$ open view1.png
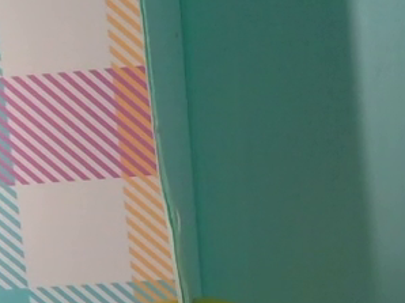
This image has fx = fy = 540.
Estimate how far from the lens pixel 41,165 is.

Approx. 0.43 m

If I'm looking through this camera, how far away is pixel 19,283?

Approx. 0.44 m

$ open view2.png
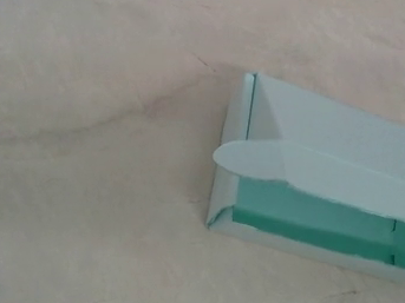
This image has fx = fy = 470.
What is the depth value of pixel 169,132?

Approx. 0.33 m

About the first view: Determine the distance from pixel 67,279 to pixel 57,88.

Approx. 0.16 m

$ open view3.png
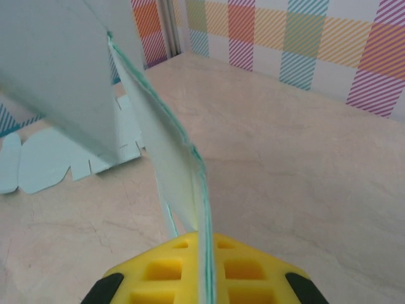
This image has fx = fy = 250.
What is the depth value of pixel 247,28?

Approx. 0.64 m

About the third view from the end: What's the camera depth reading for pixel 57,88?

Approx. 0.42 m

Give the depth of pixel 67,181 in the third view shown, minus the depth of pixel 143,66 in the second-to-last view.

0.13 m

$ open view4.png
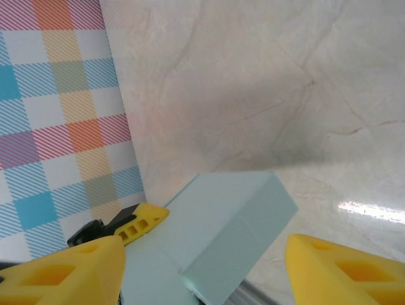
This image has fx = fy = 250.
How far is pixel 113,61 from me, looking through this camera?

Approx. 0.78 m

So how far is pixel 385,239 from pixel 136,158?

Approx. 0.67 m

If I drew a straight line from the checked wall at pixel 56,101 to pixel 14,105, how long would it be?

Approx. 0.10 m

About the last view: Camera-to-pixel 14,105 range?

Approx. 0.65 m

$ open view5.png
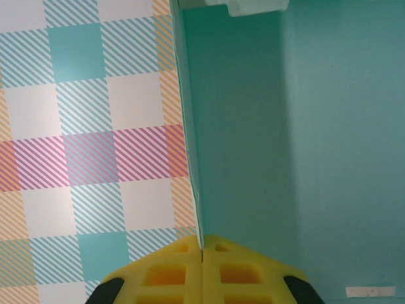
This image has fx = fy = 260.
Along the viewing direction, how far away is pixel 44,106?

Approx. 0.42 m

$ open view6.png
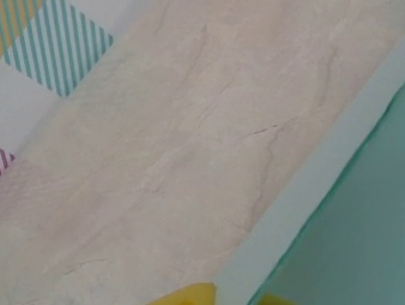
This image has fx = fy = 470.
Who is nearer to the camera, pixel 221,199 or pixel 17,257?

Pixel 221,199

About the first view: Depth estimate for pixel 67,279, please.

Approx. 0.44 m

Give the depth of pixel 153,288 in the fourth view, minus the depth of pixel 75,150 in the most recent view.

-0.28 m

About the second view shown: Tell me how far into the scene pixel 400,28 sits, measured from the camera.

Approx. 0.46 m

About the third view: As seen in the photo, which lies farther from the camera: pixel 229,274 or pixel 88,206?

Pixel 88,206

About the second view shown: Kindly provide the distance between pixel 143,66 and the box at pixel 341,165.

Approx. 0.17 m

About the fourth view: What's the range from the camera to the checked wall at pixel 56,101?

Approx. 0.70 m

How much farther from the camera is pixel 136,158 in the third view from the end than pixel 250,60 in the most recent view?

0.43 m

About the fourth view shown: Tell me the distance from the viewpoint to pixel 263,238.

Approx. 0.19 m

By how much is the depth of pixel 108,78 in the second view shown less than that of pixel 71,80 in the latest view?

0.18 m

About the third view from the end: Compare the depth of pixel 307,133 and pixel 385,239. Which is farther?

Pixel 307,133

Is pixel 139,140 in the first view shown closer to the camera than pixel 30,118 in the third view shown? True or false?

True

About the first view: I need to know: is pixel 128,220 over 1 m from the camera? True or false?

False

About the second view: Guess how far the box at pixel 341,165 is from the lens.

Approx. 0.23 m

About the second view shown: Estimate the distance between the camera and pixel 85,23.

Approx. 0.34 m

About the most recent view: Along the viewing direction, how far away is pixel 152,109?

Approx. 0.39 m

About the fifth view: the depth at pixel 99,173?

Approx. 0.43 m

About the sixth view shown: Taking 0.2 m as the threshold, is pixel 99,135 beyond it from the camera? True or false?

True

